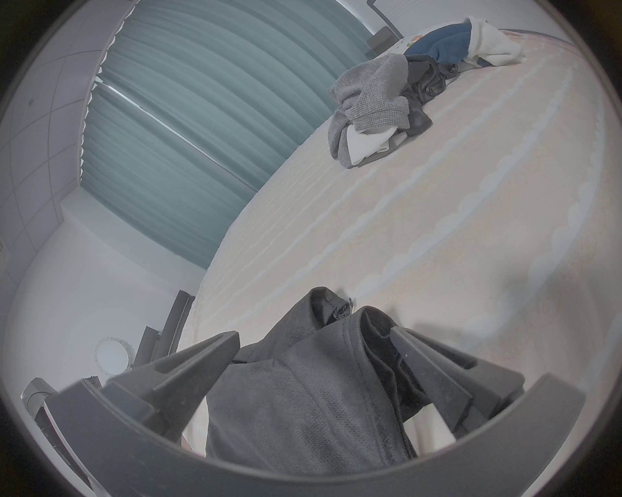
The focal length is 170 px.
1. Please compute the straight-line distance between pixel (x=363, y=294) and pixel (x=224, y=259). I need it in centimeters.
76.5 cm
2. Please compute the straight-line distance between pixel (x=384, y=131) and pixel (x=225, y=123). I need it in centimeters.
151.5 cm
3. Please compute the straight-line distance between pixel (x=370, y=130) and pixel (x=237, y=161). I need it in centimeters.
150.9 cm
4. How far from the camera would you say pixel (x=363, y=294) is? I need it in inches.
5.6 in
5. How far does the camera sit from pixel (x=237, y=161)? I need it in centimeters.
136.4 cm
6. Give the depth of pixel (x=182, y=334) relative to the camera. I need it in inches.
27.8 in
